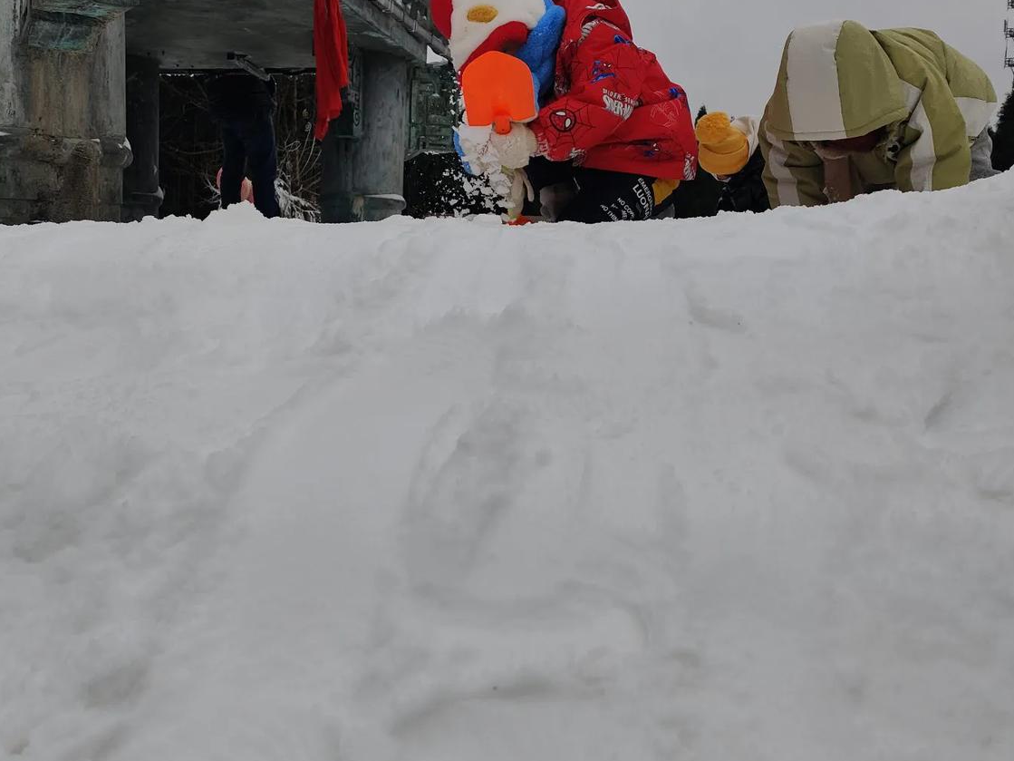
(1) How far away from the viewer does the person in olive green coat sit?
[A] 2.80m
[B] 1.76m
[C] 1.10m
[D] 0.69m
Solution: A
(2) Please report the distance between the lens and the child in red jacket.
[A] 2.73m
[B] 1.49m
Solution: A
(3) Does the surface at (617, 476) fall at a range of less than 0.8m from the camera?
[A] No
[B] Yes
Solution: A
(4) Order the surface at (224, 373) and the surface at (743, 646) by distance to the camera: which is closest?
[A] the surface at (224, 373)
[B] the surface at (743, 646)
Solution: B
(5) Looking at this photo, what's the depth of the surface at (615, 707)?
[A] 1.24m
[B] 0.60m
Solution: A
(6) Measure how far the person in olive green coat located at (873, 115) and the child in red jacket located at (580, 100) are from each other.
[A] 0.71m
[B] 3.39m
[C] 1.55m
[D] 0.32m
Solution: A
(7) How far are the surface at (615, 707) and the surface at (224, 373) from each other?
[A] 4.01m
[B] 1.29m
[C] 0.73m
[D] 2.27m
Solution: C
